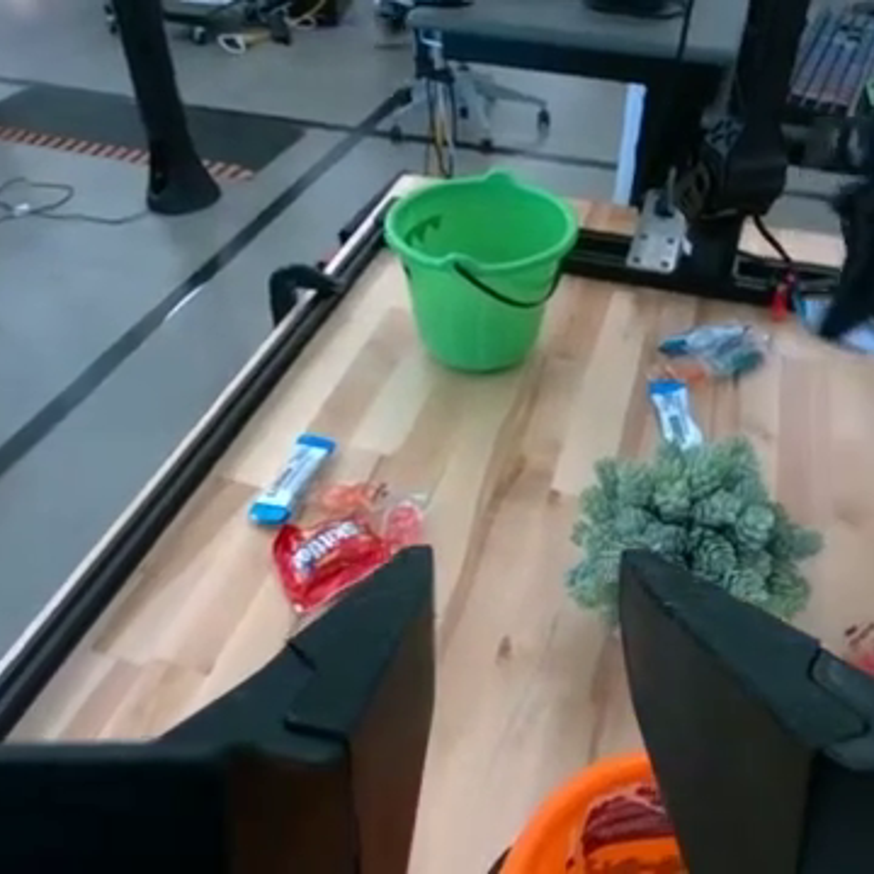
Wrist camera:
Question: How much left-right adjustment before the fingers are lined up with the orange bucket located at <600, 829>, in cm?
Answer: Maybe 5.2 cm to the right.

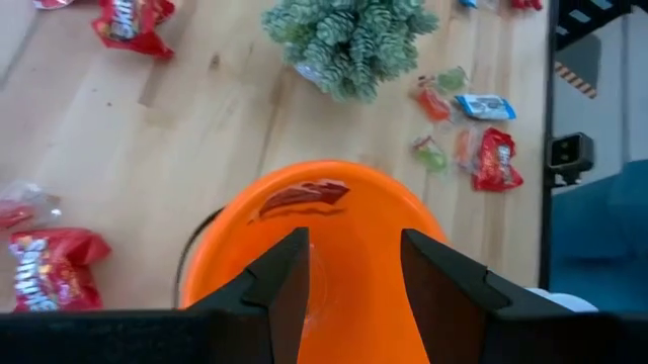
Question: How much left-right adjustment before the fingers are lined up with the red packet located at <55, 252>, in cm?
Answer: Maybe 20.2 cm to the left.

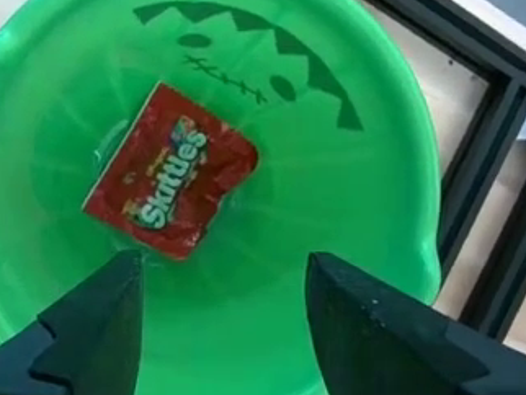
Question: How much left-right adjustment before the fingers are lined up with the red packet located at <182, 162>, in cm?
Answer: Maybe 1.4 cm to the left.

